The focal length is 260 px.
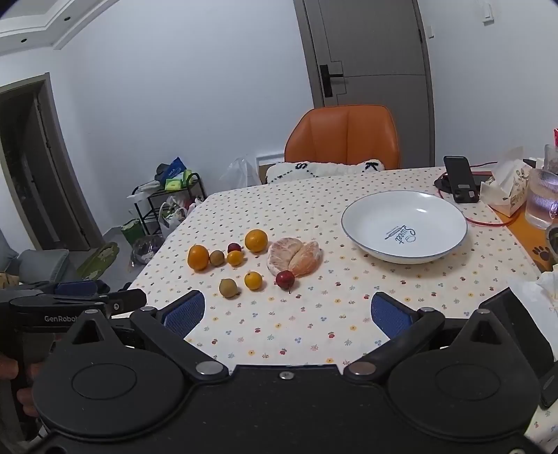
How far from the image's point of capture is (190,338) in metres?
0.299

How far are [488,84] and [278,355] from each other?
1.381 metres

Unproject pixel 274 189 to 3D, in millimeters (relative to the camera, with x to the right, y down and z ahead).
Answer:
(-34, -109, 690)

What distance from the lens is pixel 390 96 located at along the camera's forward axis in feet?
5.133

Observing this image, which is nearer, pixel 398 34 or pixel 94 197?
pixel 398 34

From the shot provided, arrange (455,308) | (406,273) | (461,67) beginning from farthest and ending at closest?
(461,67) → (406,273) → (455,308)

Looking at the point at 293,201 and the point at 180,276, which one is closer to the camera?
the point at 180,276

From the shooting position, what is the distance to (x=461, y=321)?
0.076 m

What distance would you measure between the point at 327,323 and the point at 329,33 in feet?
5.993

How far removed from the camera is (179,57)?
1545 millimetres

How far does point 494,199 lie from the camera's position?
1.311 ft

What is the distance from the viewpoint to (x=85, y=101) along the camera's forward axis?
1.725 meters

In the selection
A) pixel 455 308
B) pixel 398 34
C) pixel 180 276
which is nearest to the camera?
pixel 455 308

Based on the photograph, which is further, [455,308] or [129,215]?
[129,215]

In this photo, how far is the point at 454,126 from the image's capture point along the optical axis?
1286 millimetres

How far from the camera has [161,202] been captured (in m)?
2.031

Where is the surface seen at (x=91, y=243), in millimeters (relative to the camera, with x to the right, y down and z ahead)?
(-2218, 144, 2331)

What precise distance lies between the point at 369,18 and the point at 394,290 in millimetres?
1855

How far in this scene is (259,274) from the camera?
0.366 metres

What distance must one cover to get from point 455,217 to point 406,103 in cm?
160.6

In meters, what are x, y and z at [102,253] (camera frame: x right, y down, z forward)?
(-1.915, 0.237, 2.201)

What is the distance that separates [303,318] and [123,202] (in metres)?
2.643

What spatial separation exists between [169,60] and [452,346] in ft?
7.357
